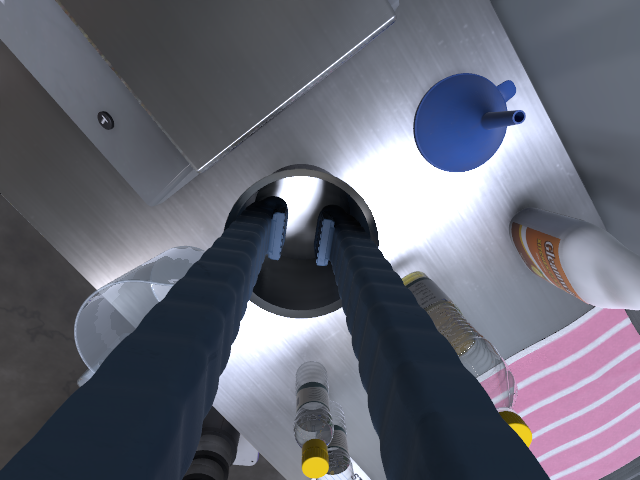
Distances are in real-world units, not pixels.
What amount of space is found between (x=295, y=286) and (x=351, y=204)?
3.64 inches

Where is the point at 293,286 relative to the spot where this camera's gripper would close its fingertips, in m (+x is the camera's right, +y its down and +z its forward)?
(-0.006, 0.048, -0.007)

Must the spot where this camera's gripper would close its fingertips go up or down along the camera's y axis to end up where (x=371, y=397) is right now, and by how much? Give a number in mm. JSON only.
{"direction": "down", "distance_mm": 61}

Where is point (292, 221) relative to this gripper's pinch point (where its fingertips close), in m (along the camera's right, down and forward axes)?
(-0.012, -0.010, 0.053)

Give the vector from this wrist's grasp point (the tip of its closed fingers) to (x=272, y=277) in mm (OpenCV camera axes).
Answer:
(-24, 40, -5)

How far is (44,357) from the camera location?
1.472m

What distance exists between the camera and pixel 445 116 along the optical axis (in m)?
0.395

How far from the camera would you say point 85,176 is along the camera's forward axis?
430 mm

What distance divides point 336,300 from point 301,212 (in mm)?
125

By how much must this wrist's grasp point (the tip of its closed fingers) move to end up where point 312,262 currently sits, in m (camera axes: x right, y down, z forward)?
(0.009, 0.031, 0.051)

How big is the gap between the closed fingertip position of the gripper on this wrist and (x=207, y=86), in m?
0.153

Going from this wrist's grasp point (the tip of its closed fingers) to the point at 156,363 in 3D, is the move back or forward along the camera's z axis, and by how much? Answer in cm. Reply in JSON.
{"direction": "back", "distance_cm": 22.1}

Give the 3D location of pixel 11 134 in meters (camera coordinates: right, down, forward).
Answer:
(-0.361, -0.123, 0.413)

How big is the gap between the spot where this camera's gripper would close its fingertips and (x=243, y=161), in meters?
0.176

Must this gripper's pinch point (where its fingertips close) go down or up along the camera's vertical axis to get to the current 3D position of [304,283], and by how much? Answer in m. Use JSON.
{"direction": "down", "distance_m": 0.046}

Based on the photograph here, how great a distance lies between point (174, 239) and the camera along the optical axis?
1.494 feet

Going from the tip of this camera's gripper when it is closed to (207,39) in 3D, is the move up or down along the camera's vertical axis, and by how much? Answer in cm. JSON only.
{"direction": "up", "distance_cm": 16.4}

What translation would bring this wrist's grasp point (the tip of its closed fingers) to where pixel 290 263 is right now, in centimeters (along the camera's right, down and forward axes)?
(-1.3, 3.2, 4.7)

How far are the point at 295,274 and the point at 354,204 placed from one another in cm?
8.5

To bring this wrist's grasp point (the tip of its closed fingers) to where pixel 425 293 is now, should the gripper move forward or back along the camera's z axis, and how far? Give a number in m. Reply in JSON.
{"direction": "forward", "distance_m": 0.109}
